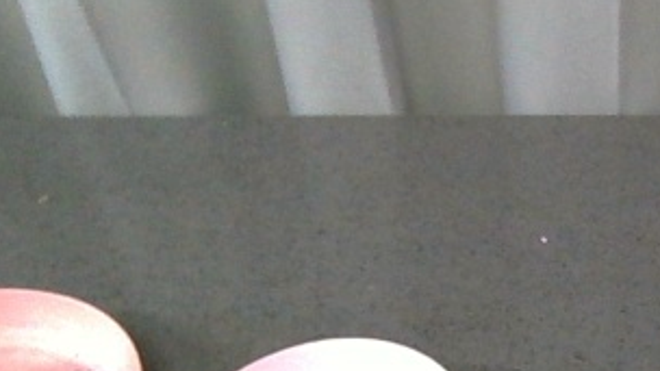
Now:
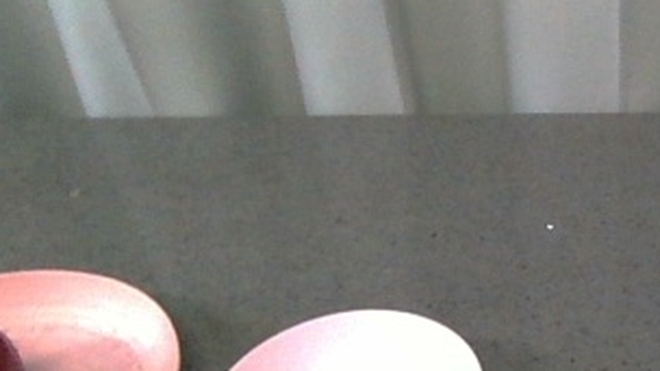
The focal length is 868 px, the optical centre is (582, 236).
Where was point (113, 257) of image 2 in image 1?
[80, 270]
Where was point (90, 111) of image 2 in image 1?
[61, 109]
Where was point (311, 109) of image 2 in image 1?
[294, 109]
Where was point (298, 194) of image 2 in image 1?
[279, 201]
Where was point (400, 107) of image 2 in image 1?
[387, 107]
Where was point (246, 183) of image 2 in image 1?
[224, 189]
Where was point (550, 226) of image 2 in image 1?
[544, 239]
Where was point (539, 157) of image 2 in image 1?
[533, 162]
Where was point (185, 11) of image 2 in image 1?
[161, 6]
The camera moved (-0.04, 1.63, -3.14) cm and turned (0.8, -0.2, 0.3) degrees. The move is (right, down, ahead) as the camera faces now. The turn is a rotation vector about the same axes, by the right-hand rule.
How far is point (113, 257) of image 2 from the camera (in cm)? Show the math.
In image 1: (80, 270)
Lens distortion: small
With the camera's turn undone = (80, 270) rotated by (-0.8, 0.2, -0.3) degrees = (84, 285)
Shift in x = 84 - 113 = -29 px
Pixels from centre = 84 - 582 = -498 px
Depth = (focal length · move right - pixels from centre · move ahead) / shift = (868 · (-0.04) - (-498) · (-3.14)) / (-29) = (-34.72 - 1563.72) / (-29) = -1598.44 / (-29) = 55.1 cm
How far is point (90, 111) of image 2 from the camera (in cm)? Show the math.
In image 1: (61, 109)
Lens distortion: too large to triangulate
Depth by eye ≈ 72.9 cm
